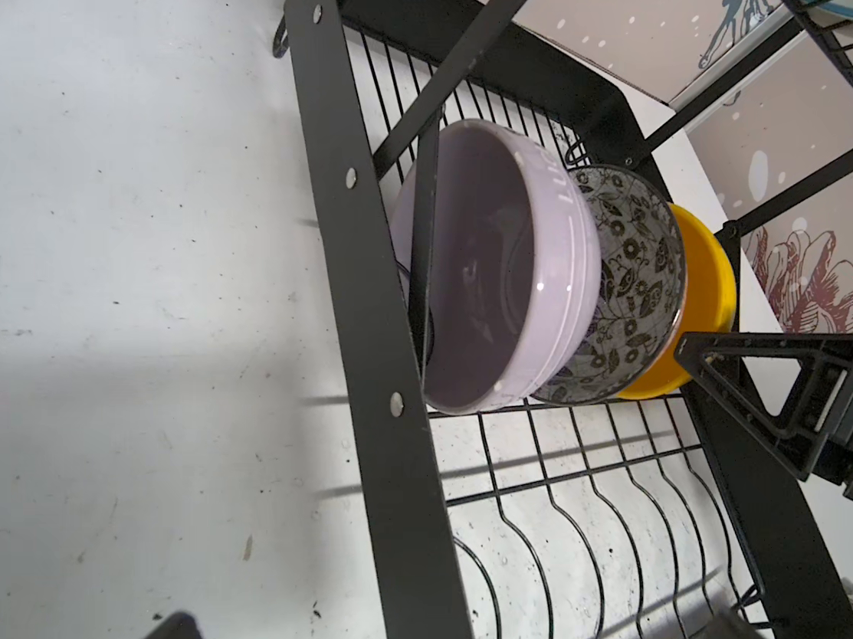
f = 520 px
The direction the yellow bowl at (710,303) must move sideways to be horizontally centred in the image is left.
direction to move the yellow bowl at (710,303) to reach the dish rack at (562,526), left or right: left
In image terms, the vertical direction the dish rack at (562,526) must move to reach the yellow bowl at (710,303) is up.
